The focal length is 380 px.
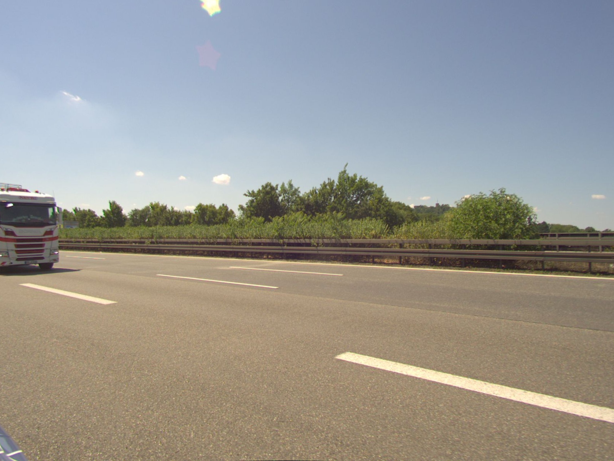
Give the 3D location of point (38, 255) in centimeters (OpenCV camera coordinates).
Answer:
(-1315, 117, 1804)

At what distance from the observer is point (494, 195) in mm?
16281

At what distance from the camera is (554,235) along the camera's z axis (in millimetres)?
16097

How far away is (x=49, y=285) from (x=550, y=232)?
731 inches

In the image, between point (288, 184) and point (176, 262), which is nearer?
point (176, 262)

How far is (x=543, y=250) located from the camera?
14.1 metres

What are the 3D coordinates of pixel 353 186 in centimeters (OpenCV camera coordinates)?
(539, -497, 4485)

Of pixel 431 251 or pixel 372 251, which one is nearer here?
pixel 431 251

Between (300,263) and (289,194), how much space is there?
104ft

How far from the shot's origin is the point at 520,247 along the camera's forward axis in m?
15.2

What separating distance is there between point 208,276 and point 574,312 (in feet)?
34.9

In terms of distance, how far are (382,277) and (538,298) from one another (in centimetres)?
472

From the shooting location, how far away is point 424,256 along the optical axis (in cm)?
1622

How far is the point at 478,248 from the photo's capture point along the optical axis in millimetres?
15603

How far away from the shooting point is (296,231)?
2072 cm

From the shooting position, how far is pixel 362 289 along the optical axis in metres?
10.1

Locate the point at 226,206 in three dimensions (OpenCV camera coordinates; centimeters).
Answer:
(-1227, -352, 5773)

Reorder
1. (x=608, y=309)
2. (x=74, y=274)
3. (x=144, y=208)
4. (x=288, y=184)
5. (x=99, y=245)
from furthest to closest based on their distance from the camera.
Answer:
(x=144, y=208), (x=288, y=184), (x=99, y=245), (x=74, y=274), (x=608, y=309)

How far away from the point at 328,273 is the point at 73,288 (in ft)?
27.4

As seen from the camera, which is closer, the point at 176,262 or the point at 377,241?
the point at 377,241

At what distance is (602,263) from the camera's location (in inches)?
550

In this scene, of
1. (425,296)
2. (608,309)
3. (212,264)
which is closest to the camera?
(608,309)

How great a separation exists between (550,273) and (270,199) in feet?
129
